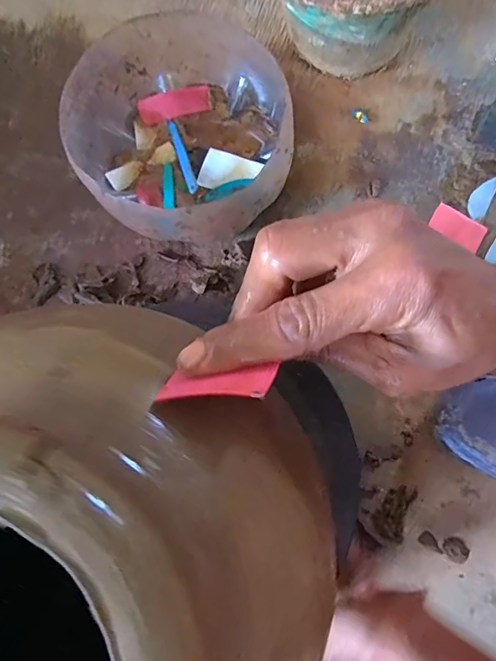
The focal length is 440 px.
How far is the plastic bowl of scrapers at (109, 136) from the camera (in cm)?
52.5
